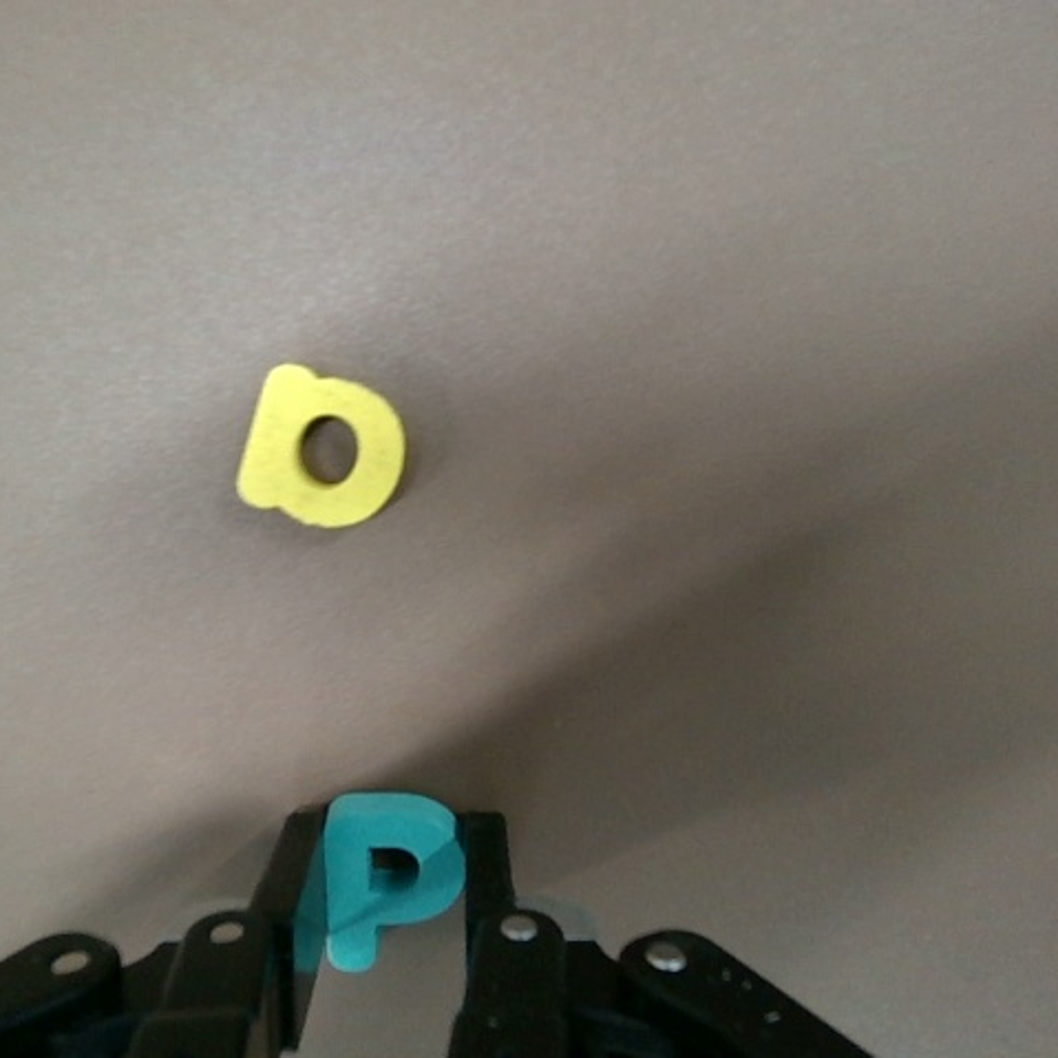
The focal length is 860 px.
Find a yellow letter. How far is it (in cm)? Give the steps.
Position in the image: (274, 480)
Edges: (251, 428), (398, 475)
Apparent size = sqrt((398 - 251)^2 + (475 - 428)^2) = 154 px
True size ≈ 2.5 cm
Distance from the camera = focal length * true size / apparent size = 860 * 2.5 / 154 = 14.0 cm
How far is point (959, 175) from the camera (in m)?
0.139
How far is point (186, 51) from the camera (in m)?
0.135
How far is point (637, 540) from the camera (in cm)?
14.9
